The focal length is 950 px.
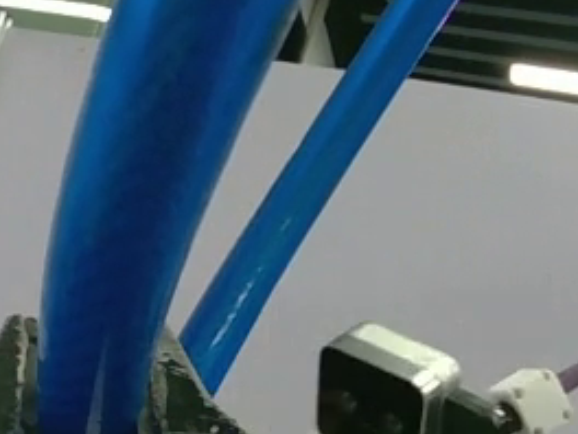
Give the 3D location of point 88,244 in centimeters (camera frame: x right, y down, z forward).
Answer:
(-1.9, 0.3, 8.9)

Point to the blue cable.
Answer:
(180,84)

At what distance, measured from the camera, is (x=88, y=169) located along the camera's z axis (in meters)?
0.085

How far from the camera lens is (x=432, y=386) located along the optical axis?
0.309 metres

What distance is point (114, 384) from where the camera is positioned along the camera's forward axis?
0.334 feet

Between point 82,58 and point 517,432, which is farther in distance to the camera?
point 82,58

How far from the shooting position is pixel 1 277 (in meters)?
1.073

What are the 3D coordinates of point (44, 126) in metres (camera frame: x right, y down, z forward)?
(-0.300, -0.112, 1.132)

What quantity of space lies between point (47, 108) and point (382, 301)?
1.535 ft

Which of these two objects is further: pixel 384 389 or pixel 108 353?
pixel 384 389

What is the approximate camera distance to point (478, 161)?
3.371ft

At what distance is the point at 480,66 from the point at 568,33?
0.347 meters

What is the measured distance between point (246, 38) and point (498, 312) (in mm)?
924

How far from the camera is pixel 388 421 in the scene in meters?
0.320

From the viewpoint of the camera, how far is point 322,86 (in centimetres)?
106.8

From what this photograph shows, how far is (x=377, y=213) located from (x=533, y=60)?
7.838 feet

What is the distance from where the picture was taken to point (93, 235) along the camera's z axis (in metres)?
0.089
